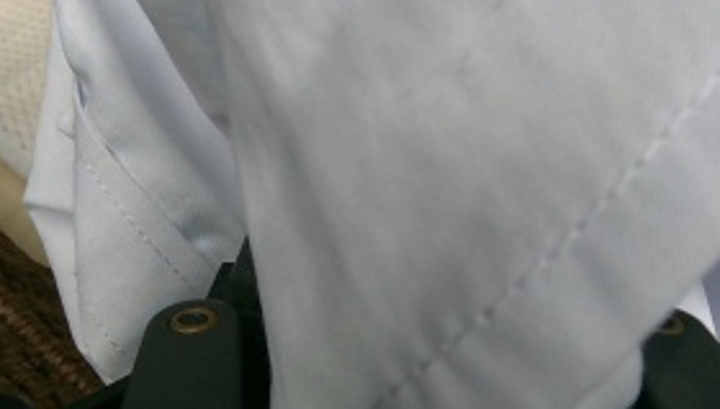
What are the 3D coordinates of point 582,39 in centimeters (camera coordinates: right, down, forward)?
(2.1, -1.6, 5.3)

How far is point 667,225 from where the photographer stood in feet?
0.171

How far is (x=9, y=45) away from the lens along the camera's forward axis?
1.012 feet

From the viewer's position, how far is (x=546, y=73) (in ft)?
0.178

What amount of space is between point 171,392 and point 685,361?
0.064 m

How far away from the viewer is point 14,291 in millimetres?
176

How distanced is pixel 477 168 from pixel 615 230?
0.047 feet

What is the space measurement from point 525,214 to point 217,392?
0.130 feet

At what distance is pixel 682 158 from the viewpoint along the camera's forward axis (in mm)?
52

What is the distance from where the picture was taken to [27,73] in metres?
0.301

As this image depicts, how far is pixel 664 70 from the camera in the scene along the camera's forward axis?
52 mm

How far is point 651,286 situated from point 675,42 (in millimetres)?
23

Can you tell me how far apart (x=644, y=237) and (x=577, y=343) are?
0.039 ft

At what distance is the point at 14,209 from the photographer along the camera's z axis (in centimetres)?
28.6

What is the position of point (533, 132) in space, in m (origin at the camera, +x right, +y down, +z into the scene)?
(0.017, -0.007, 0.055)

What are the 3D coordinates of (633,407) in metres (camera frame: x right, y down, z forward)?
(0.032, 0.024, 0.065)

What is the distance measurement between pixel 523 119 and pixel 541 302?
0.018 metres

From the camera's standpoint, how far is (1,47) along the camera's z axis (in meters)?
0.308
